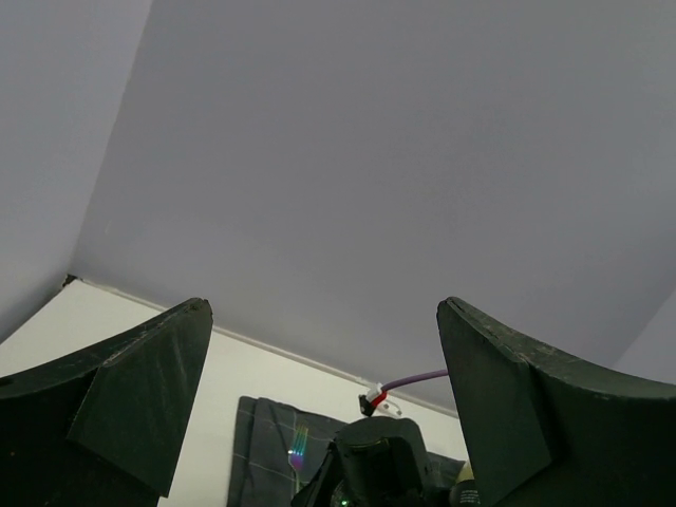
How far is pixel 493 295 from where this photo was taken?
874mm

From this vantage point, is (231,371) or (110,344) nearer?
(110,344)

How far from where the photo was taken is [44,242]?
0.605 m

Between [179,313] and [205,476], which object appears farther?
[205,476]

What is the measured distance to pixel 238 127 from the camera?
0.693m

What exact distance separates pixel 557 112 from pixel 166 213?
72.4cm

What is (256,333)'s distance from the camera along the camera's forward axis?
2.784 feet

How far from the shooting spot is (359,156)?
73.2 centimetres

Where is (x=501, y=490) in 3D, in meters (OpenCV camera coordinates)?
(0.038, 0.054, 0.096)

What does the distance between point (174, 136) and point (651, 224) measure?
3.098ft

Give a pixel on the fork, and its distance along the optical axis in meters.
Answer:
[296, 454], 0.613 meters

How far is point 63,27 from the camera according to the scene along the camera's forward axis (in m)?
0.434

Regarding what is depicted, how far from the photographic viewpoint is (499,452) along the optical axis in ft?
0.318

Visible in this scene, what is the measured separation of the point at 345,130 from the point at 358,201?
0.421ft

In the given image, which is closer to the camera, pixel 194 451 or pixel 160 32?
pixel 194 451

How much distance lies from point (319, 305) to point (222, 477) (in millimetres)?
382

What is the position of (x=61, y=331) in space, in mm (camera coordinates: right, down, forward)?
(-417, 107, 611)

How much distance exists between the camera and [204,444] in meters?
0.557
